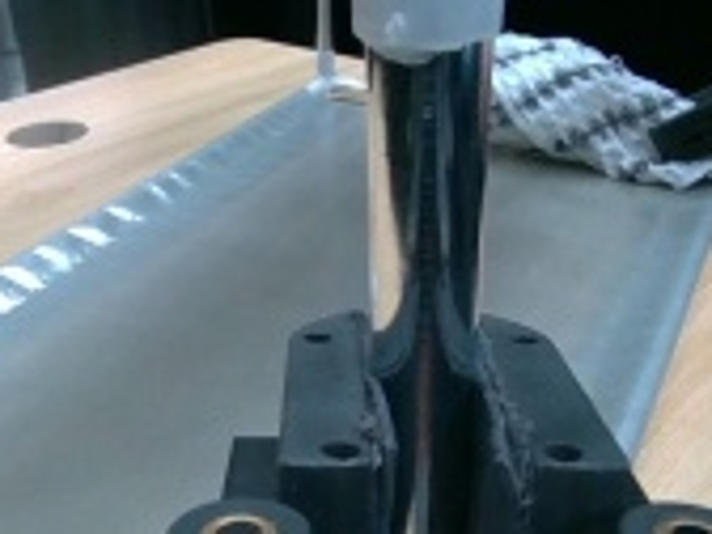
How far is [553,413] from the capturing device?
8.5 cm

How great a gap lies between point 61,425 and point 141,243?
14.5cm

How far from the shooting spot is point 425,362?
91 millimetres

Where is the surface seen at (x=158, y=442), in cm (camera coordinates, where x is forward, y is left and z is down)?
(29.6, 6.5, 5.8)

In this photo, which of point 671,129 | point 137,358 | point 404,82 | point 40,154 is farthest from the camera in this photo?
point 40,154

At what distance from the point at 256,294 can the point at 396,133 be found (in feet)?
1.000

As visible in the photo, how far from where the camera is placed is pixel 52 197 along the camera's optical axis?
0.487 metres

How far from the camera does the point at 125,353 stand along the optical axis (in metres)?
0.346

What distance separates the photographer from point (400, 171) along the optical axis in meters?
0.087

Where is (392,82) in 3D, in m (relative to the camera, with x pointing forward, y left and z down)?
(0.085, -0.003, -0.017)

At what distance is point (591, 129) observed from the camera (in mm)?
492

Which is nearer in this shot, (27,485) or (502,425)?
(502,425)

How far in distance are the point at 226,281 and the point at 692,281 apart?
0.648 ft

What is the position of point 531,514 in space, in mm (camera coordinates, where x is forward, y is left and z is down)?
(76, -15, 21)

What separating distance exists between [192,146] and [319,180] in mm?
101

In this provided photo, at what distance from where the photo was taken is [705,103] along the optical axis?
1.477 feet

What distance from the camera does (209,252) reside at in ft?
1.390

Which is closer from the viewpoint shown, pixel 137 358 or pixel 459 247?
pixel 459 247

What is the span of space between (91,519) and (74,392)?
0.232ft

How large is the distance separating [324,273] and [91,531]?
0.568 feet

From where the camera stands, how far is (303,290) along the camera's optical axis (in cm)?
38.9

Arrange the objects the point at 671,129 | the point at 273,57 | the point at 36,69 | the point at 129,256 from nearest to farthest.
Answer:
the point at 129,256 < the point at 671,129 < the point at 273,57 < the point at 36,69

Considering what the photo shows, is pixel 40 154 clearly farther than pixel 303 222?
Yes
